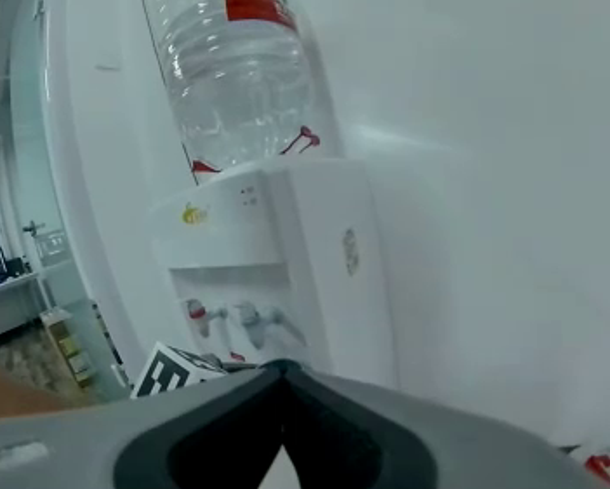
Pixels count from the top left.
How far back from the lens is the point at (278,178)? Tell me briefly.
In camera coordinates, the point at (278,178) has a depth of 251 mm.
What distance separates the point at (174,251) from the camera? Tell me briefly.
The distance between the lens and the point at (174,251) is 366 mm.
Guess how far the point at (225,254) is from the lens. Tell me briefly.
In this image, the depth of the point at (225,254) is roughly 308 mm.
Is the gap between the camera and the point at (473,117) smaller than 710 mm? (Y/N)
Y
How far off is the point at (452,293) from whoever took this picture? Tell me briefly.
The point at (452,293) lies at roughly 466 mm from the camera.
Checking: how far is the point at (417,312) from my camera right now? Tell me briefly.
Along the camera's viewing axis, the point at (417,312) is 506 mm out.
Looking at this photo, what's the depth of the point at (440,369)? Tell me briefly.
From where the picture was taken, the point at (440,369) is about 512 mm away.
